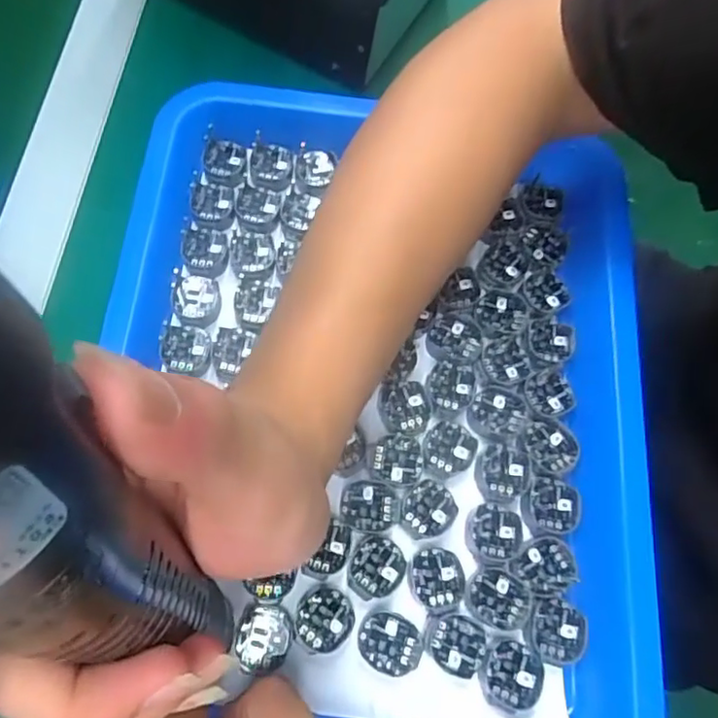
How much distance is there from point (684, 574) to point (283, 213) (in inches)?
12.78

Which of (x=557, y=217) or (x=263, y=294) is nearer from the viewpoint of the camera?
(x=263, y=294)

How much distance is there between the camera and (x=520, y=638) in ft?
0.91

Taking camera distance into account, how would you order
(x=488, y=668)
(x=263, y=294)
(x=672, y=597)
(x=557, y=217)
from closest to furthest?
(x=488, y=668)
(x=263, y=294)
(x=557, y=217)
(x=672, y=597)

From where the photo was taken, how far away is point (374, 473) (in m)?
0.29

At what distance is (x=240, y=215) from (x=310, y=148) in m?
0.06

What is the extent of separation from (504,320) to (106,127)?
1.208 feet

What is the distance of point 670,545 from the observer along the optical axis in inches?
15.62

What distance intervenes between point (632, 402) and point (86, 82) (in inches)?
17.33

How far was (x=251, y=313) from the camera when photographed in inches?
12.24

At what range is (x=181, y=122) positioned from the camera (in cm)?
32.4

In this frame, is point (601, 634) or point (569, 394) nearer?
point (601, 634)

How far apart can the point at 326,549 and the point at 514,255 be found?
0.19 m

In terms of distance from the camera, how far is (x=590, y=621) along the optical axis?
279mm

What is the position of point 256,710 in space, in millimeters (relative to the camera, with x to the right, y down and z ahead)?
(-36, 123, 204)

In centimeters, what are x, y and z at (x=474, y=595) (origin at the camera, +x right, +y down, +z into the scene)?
(5.4, 11.0, 27.9)

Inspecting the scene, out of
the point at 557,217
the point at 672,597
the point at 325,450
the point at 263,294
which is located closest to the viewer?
the point at 325,450

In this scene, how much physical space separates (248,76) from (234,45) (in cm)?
2.2

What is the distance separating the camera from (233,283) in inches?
12.35

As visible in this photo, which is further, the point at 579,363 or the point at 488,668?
the point at 579,363

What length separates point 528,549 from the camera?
0.29 metres

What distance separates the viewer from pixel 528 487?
0.980 feet

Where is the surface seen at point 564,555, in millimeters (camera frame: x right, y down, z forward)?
(98, 94, 290)
